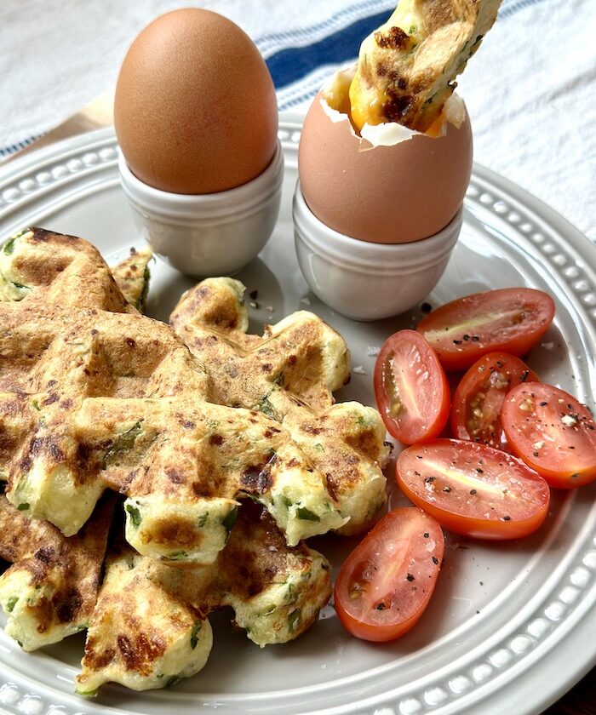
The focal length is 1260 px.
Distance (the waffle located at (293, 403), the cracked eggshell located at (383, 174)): 0.062m
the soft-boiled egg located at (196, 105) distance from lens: 0.328m
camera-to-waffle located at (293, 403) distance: 0.310m
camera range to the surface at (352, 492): 0.294m
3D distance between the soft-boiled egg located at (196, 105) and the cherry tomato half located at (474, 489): 0.122m
